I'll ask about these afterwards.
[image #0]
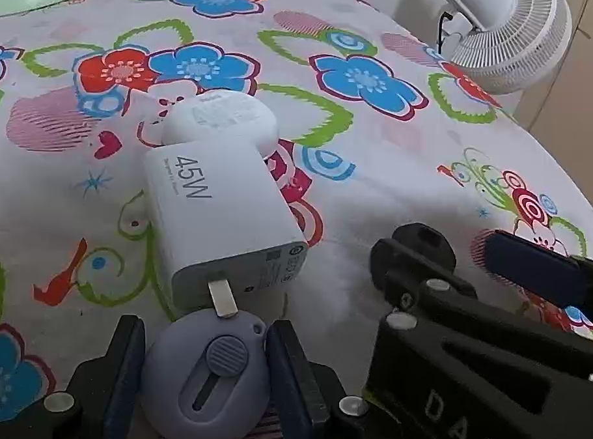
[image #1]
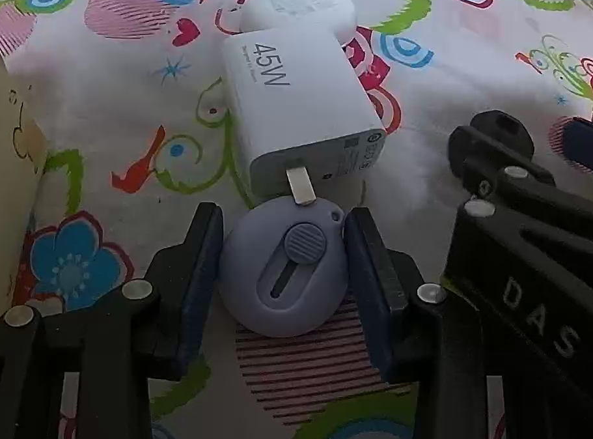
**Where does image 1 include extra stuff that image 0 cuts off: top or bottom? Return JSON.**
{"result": "bottom"}

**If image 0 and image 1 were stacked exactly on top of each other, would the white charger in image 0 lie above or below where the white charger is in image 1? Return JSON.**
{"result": "below"}

